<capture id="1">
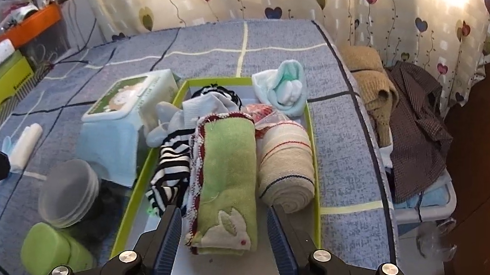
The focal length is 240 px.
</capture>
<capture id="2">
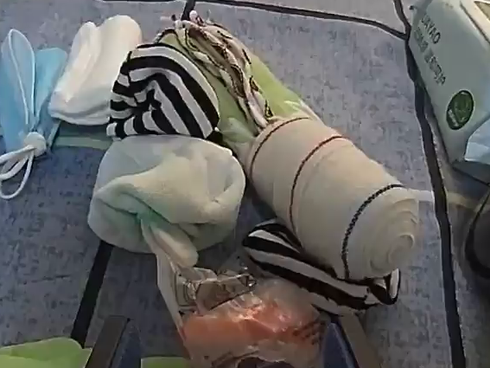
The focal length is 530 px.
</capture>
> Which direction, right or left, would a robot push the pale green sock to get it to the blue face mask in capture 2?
left
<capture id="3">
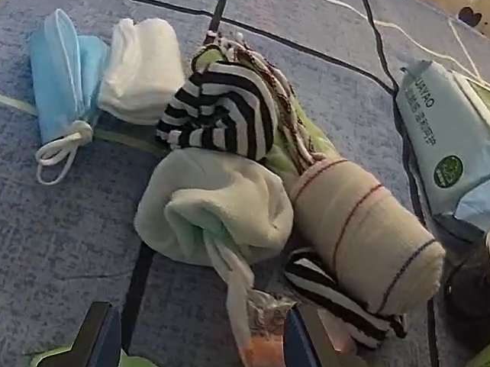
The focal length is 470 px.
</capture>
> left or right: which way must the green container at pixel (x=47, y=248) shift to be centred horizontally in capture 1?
right
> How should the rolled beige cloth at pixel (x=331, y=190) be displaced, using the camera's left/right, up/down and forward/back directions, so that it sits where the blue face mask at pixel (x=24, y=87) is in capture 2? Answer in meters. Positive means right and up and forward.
(-0.148, +0.056, +0.065)
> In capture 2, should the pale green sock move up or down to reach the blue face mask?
up
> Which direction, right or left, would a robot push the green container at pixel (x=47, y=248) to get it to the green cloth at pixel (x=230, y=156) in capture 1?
right
